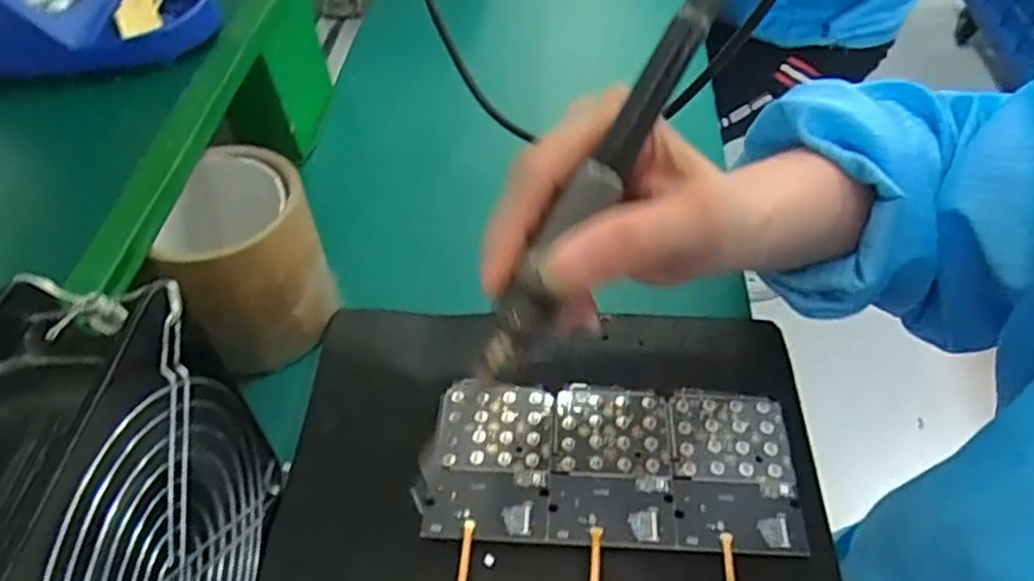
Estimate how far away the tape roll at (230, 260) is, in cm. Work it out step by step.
Endpoints: (185, 184), (322, 336)
Real size: about 10.8 cm
Apparent size = sqrt((322 - 185)^2 + (336 - 184)^2) = 205 px
Focal length: about 700 px
Depth = focal length * real size / apparent size = 700 * 10.8 / 205 = 36.9 cm
